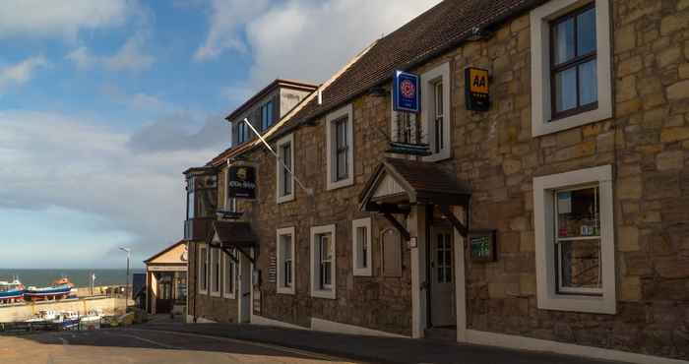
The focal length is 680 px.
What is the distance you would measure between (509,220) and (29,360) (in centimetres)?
896

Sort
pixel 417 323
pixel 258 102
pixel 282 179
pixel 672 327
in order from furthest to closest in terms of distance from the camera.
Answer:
pixel 258 102, pixel 282 179, pixel 417 323, pixel 672 327

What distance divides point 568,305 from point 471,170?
317cm

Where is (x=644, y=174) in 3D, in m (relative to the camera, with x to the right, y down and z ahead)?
(3.93, -0.10, 8.95)

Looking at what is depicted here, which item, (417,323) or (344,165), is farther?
(344,165)

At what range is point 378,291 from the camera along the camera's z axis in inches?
594

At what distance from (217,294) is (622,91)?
2035cm

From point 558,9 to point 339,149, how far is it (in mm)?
8118

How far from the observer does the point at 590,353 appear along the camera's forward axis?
9594 millimetres

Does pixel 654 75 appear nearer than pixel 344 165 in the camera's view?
Yes

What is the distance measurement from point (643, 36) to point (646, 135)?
132 centimetres

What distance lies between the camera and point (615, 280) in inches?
362

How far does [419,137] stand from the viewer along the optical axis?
13695mm

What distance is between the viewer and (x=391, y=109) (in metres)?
14.8

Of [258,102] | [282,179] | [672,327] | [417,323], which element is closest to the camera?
[672,327]

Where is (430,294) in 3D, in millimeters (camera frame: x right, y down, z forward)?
(1714, 2243, 13578)

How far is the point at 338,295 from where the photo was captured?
16.9 meters

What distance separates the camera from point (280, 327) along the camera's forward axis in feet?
65.2

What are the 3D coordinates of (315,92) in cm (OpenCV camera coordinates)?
(-96, -294, 2250)

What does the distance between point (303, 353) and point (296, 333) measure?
12.6 feet

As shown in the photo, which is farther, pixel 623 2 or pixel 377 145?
pixel 377 145

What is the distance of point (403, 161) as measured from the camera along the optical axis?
12703 mm

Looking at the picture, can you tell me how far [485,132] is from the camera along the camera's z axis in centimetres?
1192
